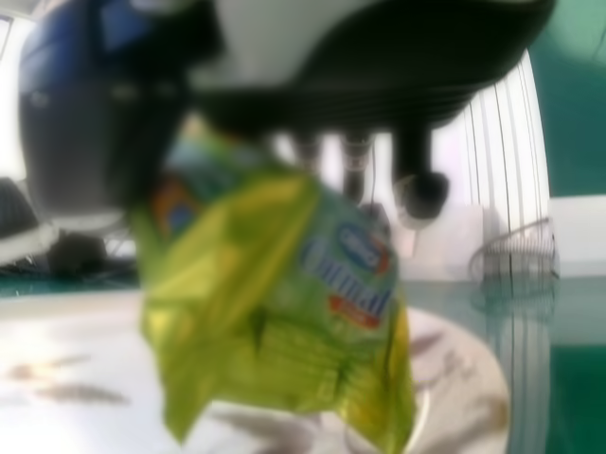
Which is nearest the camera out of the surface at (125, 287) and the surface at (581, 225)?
the surface at (581, 225)

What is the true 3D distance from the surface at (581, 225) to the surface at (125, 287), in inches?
25.0 inches

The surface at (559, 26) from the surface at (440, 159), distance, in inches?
11.3 inches

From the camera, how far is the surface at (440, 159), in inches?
20.4 inches

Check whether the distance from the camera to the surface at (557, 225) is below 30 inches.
yes

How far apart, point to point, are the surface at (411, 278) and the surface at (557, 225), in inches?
7.7 inches

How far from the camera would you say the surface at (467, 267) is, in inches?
15.4 inches

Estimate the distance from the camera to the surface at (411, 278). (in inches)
16.9 inches

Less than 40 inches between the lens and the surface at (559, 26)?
yes

